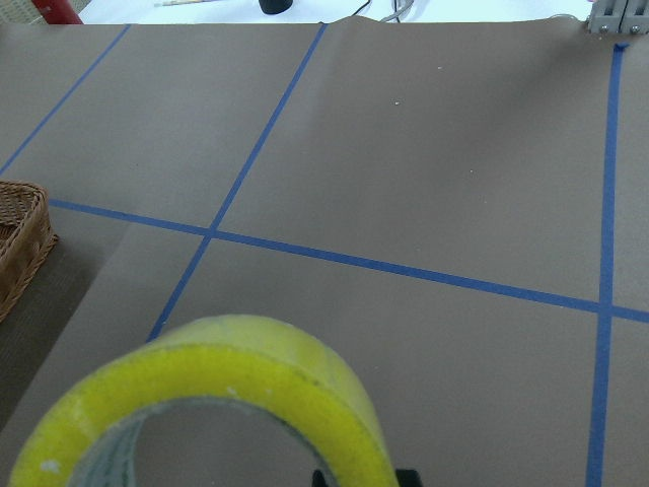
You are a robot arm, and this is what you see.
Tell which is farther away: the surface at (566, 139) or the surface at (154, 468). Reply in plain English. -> I'd go with the surface at (566, 139).
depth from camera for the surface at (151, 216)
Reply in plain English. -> Roughly 577mm from the viewpoint.
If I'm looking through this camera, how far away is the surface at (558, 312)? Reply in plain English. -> Approximately 399mm.
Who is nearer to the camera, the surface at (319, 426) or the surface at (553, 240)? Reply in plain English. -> I'd say the surface at (319, 426).
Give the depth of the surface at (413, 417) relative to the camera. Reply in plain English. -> About 379mm from the camera.
